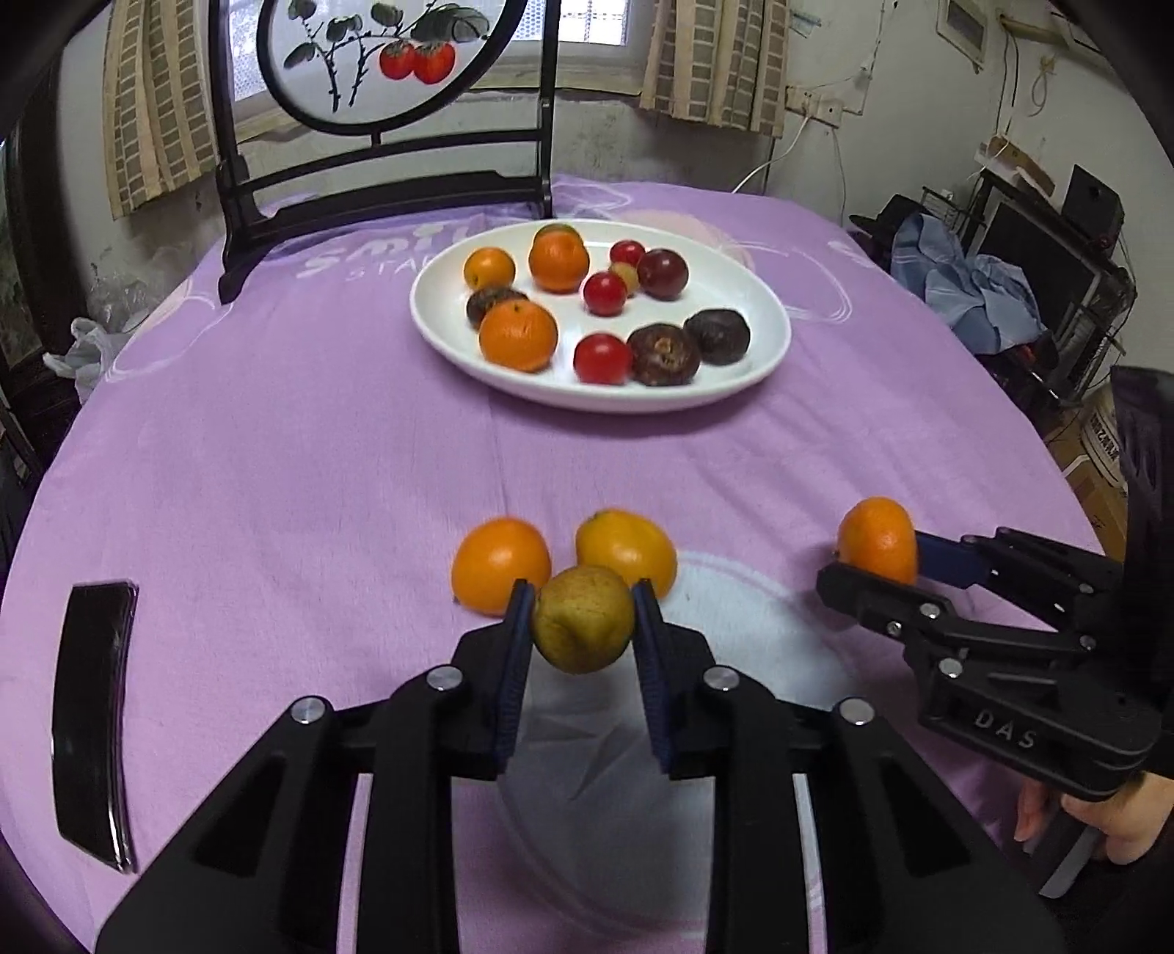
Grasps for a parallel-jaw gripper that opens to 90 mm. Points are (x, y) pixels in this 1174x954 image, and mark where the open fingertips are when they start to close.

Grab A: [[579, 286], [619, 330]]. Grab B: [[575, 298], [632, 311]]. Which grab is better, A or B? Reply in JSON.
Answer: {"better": "B", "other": "blocked"}

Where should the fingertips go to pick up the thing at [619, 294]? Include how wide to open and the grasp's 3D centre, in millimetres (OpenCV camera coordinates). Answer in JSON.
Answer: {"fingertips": [[556, 300], [648, 313]], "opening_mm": 64, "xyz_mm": [15, -122, 294]}

